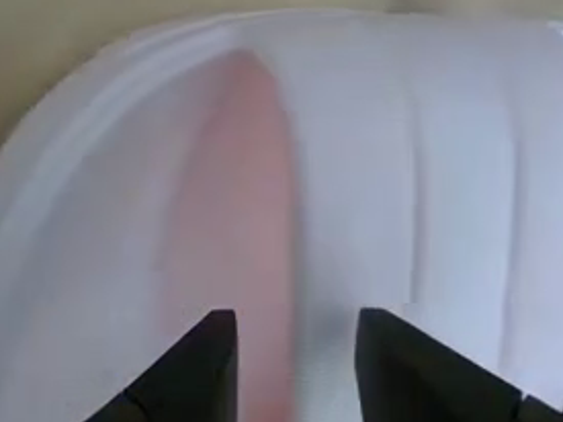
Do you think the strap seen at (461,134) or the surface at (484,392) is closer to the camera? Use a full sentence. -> In the comparison between the strap seen at (461,134) and the surface at (484,392), the closer to the camera is the surface at (484,392).
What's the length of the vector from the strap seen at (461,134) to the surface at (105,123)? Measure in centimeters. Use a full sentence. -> distance from the strap seen at (461,134) to the surface at (105,123) is roughly 6.3 cm
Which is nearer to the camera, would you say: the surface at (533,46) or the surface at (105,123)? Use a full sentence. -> Of the surface at (533,46) and the surface at (105,123), nearest the camera position is the surface at (105,123).
